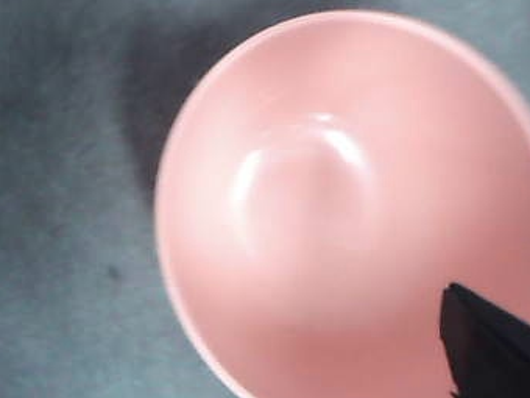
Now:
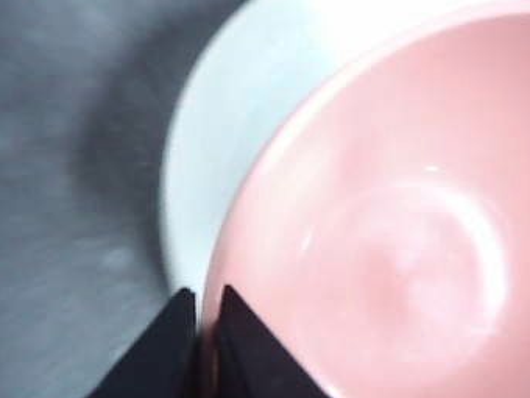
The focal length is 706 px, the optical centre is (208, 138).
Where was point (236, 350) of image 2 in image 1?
on the gripper
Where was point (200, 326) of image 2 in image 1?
on the gripper
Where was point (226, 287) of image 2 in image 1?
on the gripper
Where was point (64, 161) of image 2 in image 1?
out of view
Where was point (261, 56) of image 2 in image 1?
out of view
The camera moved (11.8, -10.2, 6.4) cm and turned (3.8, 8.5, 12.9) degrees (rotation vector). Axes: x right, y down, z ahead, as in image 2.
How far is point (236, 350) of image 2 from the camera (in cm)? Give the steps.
Same point in image 1: it moves with the camera, so can't triangulate
Depth ≈ 9.8 cm
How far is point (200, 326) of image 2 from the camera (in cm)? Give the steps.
Same point in image 1: it moves with the camera, so can't triangulate
Depth ≈ 11.3 cm
